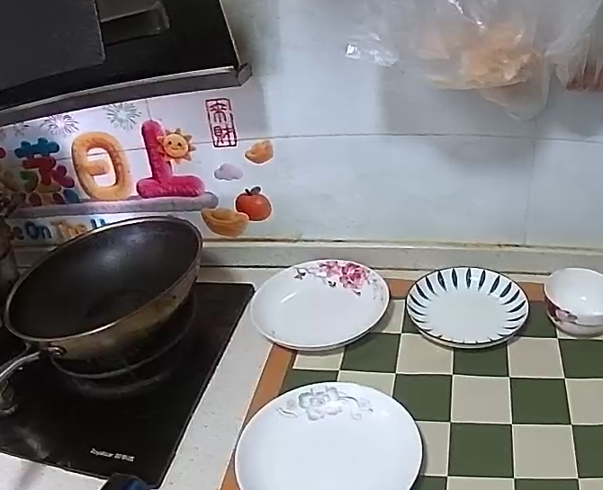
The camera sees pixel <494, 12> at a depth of 547 millimetres.
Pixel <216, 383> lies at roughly 731 millimetres from the camera.
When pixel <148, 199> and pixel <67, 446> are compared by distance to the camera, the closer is pixel <67, 446>.
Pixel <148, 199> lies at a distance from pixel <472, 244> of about 570 millimetres.
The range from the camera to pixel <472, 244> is 865 millimetres.
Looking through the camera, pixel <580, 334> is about 700 millimetres away.
